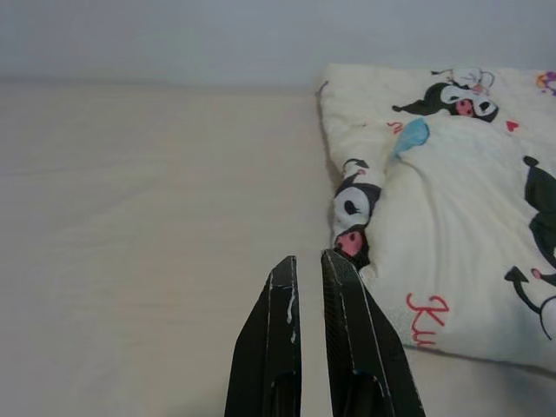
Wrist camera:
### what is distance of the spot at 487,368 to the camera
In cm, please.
about 37.3 cm

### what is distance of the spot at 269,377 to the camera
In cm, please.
about 6.7 cm

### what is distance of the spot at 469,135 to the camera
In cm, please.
about 46.8 cm

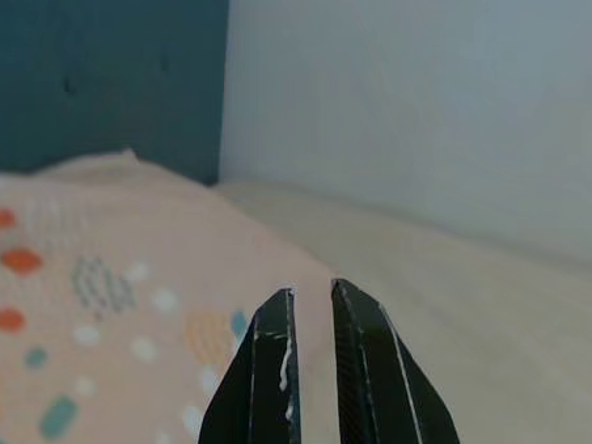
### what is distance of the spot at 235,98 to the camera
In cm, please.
about 100.0 cm

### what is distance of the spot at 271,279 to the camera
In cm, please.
about 54.8 cm

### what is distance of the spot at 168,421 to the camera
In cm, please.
about 37.7 cm

